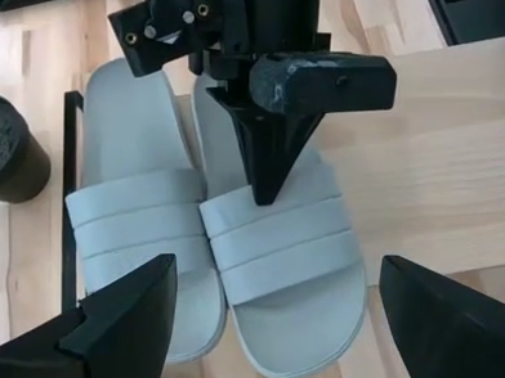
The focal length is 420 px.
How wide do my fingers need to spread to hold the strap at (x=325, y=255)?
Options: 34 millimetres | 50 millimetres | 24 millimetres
24 millimetres
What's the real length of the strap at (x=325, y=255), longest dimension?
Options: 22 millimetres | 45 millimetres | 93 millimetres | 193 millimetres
93 millimetres
